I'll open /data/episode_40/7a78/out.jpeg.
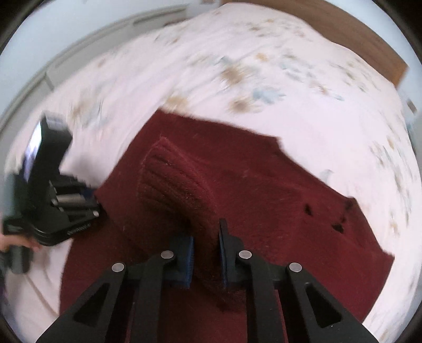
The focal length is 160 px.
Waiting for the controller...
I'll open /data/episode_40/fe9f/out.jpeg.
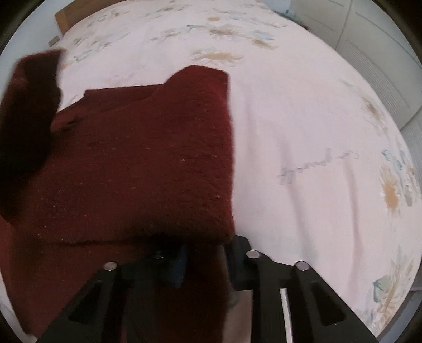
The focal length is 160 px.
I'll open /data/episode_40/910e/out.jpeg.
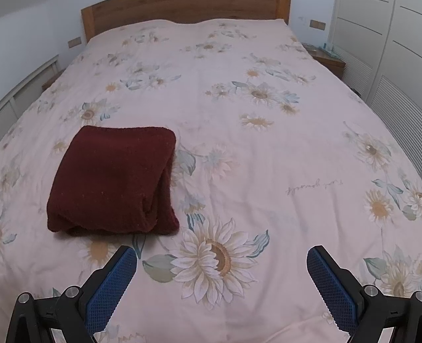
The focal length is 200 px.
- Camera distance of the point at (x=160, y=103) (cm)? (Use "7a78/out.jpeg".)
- roughly 25.7 cm
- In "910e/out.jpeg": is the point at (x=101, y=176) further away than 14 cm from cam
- yes
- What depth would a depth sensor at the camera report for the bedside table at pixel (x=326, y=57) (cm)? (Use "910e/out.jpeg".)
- roughly 134.1 cm
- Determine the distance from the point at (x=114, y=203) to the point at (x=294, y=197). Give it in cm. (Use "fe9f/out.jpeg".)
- roughly 14.4 cm
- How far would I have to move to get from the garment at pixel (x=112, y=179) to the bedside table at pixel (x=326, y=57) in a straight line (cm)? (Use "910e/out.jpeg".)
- roughly 183.3 cm
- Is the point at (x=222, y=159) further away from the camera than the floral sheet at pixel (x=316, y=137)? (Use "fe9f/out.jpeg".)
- no
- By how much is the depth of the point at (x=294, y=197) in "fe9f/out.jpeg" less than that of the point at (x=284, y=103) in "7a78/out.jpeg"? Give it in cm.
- 14.4 cm
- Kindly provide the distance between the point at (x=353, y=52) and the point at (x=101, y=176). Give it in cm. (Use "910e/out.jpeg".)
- roughly 191.0 cm
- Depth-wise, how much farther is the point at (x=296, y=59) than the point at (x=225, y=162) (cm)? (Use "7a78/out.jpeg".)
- roughly 21.3 cm
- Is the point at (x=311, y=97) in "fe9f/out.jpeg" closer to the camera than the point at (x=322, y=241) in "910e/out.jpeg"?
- yes
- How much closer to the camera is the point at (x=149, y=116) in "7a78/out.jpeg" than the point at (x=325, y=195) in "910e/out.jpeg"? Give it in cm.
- 9.2 cm
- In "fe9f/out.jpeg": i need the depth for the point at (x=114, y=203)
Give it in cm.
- roughly 10.5 cm
